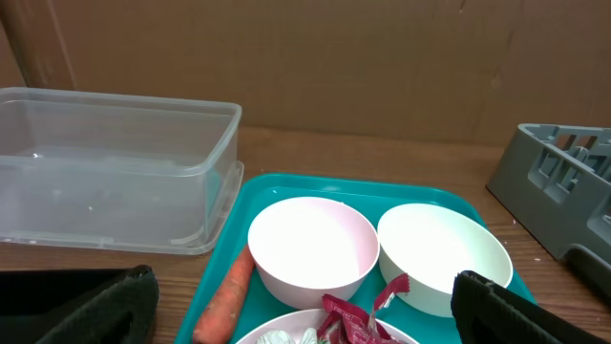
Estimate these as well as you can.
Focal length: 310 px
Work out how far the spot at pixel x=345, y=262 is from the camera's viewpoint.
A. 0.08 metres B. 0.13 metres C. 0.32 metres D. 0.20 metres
C. 0.32 metres
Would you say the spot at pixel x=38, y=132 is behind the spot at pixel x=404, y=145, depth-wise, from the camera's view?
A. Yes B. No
B. No
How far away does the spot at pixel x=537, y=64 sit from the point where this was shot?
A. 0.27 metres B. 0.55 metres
B. 0.55 metres
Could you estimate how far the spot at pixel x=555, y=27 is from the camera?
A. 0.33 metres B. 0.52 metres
B. 0.52 metres
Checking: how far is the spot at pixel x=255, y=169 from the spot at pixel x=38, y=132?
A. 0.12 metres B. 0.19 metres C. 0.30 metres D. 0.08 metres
C. 0.30 metres
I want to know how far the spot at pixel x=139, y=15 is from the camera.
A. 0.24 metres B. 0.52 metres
B. 0.52 metres
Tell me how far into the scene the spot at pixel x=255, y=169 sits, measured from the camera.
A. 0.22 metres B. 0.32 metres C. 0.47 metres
C. 0.47 metres
